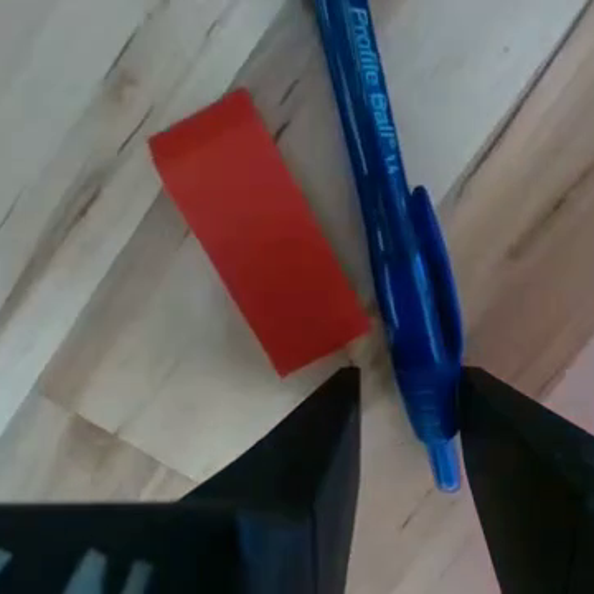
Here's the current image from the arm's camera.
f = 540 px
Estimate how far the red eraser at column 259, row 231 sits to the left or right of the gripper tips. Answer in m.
0.030 meters left.

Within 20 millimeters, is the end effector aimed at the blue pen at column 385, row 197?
Nope.

